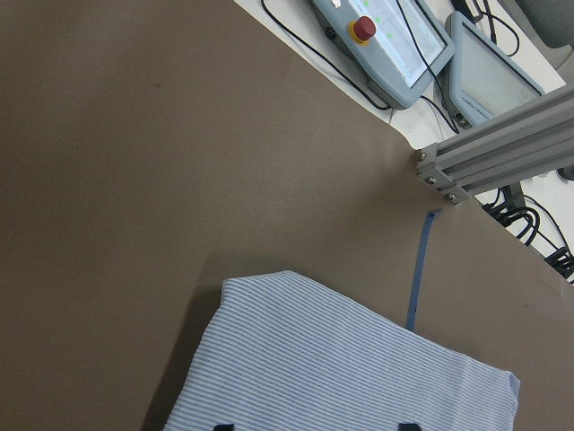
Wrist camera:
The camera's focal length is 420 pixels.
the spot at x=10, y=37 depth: 24.3 centimeters
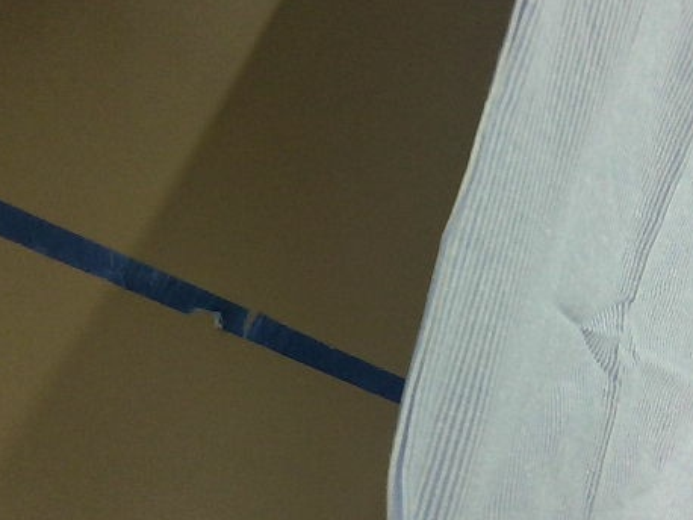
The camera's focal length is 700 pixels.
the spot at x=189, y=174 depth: 22.6 centimeters
